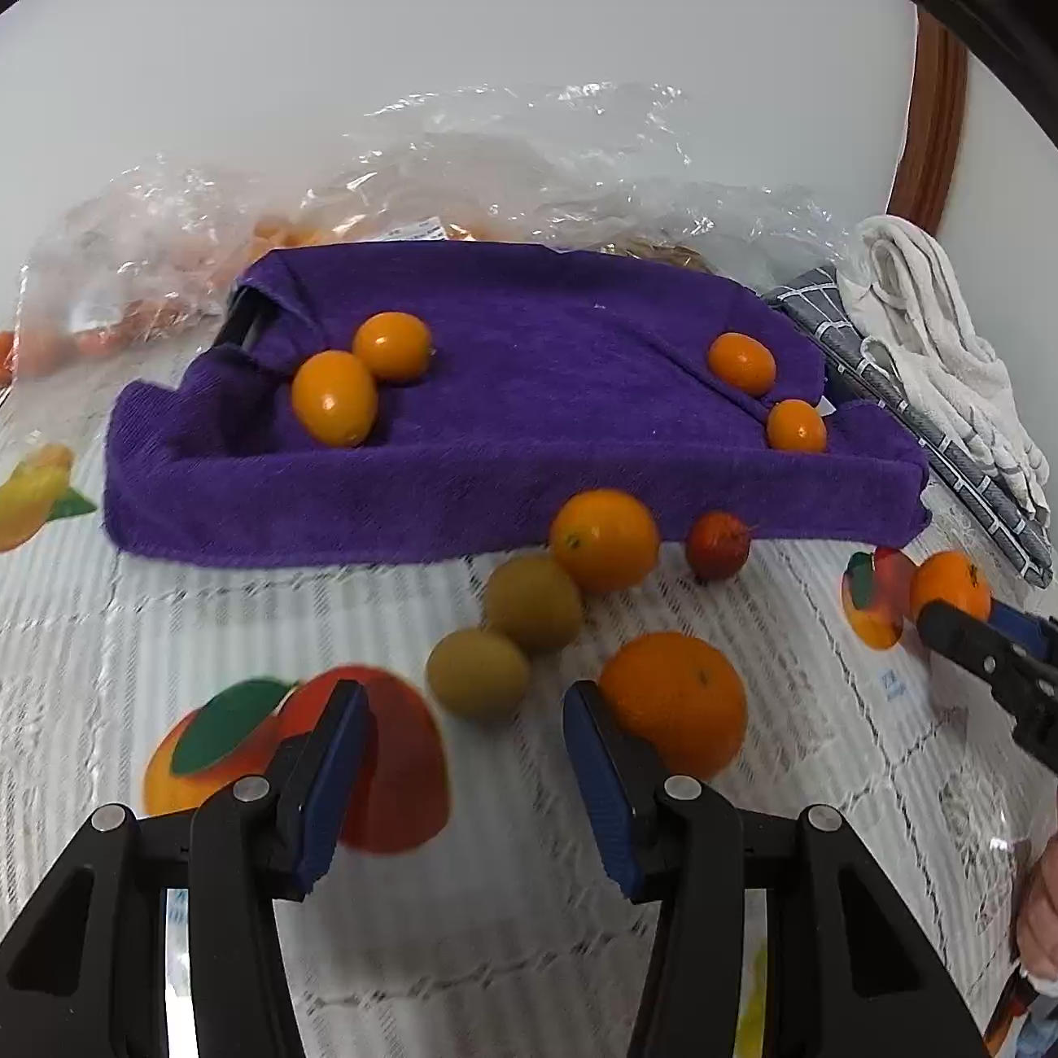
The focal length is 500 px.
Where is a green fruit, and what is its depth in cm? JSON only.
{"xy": [477, 674], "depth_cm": 11.8}
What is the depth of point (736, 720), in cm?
10.2
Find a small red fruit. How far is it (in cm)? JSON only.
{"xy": [717, 546], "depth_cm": 14.9}
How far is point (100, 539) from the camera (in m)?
0.152
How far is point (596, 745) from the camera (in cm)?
9.2
